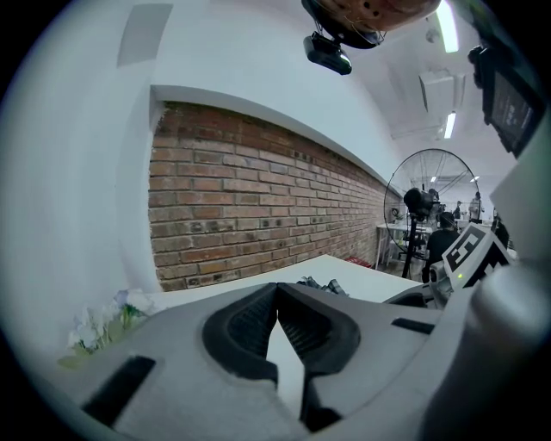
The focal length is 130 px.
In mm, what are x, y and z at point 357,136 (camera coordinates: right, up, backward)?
(737, 742, -938)

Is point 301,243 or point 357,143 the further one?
point 357,143

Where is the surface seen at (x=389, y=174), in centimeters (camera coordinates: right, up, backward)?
(194.9, 76.5, -173.9)

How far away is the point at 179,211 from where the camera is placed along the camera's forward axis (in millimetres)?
438

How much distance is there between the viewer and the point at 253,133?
58.5cm

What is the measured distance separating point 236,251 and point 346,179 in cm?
110.9

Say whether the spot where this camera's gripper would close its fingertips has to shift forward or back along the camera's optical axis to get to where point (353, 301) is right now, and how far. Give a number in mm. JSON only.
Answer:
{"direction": "back", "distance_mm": 42}

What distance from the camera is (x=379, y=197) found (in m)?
1.746

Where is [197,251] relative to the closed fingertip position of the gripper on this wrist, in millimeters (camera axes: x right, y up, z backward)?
(-329, -83, -371)

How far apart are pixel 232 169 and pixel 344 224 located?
102.7 centimetres

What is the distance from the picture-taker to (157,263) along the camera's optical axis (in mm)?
393

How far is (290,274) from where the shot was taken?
42.6cm

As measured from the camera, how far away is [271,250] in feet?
2.230

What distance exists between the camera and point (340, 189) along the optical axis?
1033 mm

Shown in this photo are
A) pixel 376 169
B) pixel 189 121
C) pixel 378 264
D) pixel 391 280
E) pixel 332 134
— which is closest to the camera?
pixel 391 280

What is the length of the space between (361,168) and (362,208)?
46.0 cm

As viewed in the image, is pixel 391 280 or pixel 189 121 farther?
pixel 189 121

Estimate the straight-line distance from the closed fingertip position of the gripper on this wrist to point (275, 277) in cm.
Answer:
32.3

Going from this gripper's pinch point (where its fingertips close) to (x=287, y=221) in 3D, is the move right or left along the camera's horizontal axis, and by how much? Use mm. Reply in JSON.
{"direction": "right", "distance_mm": 62}

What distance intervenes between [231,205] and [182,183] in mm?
221

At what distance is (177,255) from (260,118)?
2.340 ft

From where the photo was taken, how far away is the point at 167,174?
0.402 meters

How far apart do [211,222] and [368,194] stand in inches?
69.58

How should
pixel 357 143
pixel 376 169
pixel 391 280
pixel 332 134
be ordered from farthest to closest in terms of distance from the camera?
pixel 376 169, pixel 357 143, pixel 332 134, pixel 391 280

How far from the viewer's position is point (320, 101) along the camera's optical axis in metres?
0.640

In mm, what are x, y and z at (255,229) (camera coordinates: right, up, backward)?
(-99, -51, -622)
